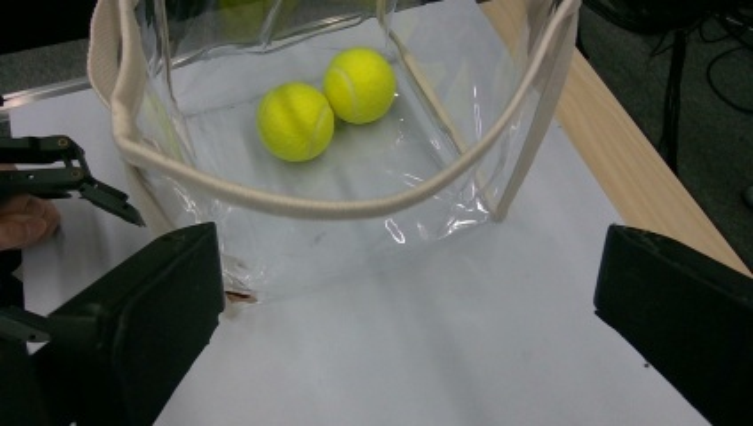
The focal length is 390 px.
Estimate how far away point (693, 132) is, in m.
1.19
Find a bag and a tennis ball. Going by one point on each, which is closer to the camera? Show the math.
Bag: at (182, 96), depth ≈ 37.5 cm
Tennis ball: at (293, 112), depth ≈ 31.0 cm
Comparison: 31.0 < 37.5
Closer to the camera: tennis ball
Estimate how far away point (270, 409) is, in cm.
28.1
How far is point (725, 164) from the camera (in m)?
1.15
